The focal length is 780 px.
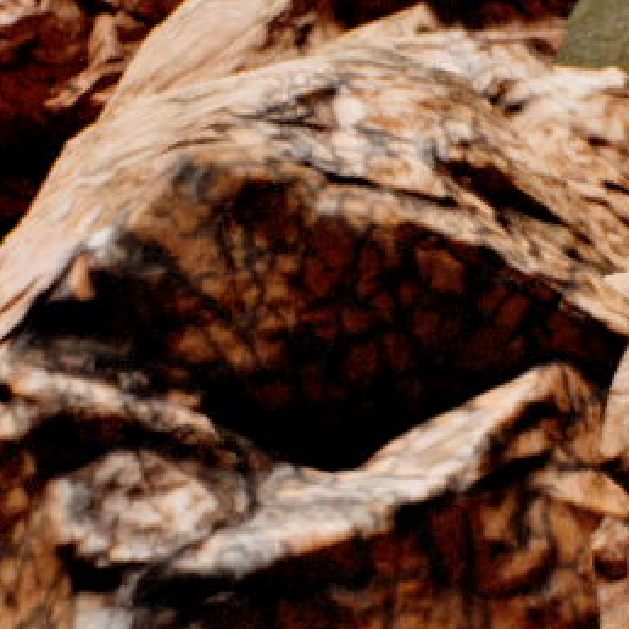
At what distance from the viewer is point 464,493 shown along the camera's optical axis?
7.38 meters

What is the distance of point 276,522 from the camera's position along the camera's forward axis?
7.09 m

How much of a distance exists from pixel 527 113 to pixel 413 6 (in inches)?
189

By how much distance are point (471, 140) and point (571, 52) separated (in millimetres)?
7909

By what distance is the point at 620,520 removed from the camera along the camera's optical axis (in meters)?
7.83

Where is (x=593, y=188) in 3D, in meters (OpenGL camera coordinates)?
(4.63, 2.08, -12.92)

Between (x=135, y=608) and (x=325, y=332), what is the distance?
3.41m

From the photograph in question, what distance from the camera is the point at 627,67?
52.8 feet

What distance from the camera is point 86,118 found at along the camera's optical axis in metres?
24.5

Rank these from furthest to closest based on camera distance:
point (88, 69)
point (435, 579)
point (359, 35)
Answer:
point (88, 69), point (359, 35), point (435, 579)

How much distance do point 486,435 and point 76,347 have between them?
4.34 meters

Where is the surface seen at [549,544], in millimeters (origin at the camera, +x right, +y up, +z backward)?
(2263, -2217, -7506)

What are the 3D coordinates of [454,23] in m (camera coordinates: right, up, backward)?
(3.19, 6.61, -17.70)

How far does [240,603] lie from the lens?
21.1ft

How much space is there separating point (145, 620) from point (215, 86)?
7.64 meters

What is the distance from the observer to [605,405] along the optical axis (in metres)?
8.60

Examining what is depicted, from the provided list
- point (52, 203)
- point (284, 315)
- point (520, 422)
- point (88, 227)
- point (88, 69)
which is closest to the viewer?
point (520, 422)

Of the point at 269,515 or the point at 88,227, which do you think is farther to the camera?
the point at 88,227

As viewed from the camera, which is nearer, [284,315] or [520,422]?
[520,422]

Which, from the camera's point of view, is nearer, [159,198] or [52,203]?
[159,198]

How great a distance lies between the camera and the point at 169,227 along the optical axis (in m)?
8.65

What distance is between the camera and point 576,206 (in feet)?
38.9

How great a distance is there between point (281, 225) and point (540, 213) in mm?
4011
